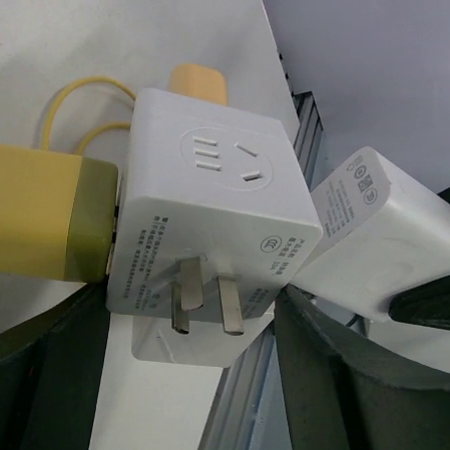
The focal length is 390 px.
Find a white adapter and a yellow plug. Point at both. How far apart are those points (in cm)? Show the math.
White adapter: pixel (394, 240), depth ≈ 12.9 cm
Yellow plug: pixel (35, 210), depth ≈ 10.4 cm
Difference in the image plane ≈ 10.8 cm
Depth difference = 12.9 - 10.4 = 2.5 cm
Total distance = √(difference in the image plane² + depth difference²) = √(10.8² + 2.5²) = 11.1 cm
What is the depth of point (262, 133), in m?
0.131
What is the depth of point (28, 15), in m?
0.182
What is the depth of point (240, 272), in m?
0.122
